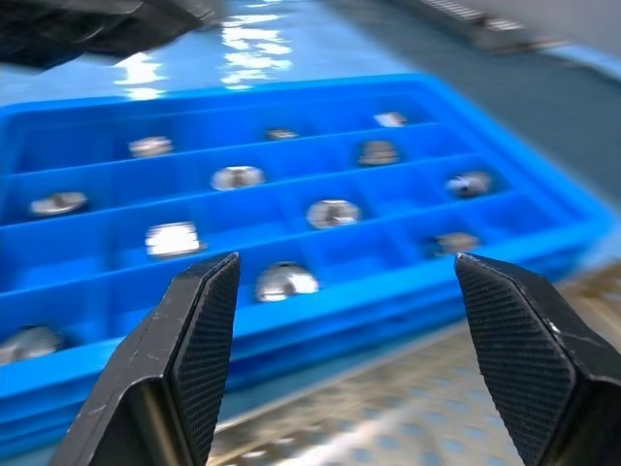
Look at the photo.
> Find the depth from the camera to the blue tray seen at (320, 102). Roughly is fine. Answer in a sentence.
The camera is separated from the blue tray seen at (320, 102) by 0.32 metres.
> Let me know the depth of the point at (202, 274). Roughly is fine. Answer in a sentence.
The point at (202, 274) lies at roughly 0.08 metres from the camera.
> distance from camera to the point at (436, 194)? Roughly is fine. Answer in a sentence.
The point at (436, 194) lies at roughly 0.26 metres from the camera.
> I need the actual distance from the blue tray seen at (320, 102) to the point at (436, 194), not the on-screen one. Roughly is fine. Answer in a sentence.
The actual distance between the blue tray seen at (320, 102) and the point at (436, 194) is close to 0.12 metres.
